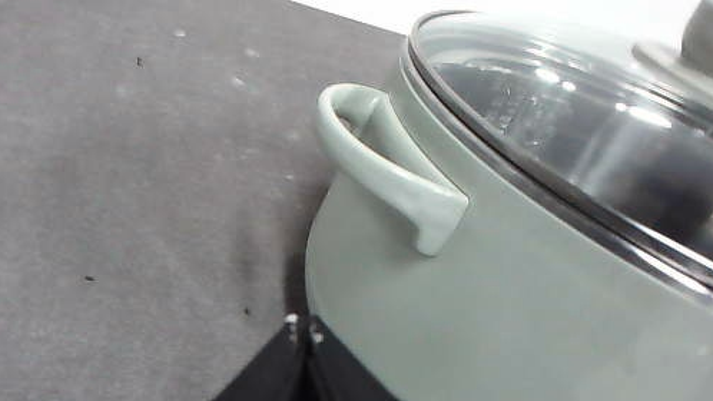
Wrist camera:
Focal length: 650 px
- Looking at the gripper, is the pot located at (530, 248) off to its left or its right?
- Right
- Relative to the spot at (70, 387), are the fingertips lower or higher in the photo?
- Higher
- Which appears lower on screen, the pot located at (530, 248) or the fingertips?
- The fingertips
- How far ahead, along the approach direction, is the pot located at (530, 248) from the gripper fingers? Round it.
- About 0.07 m
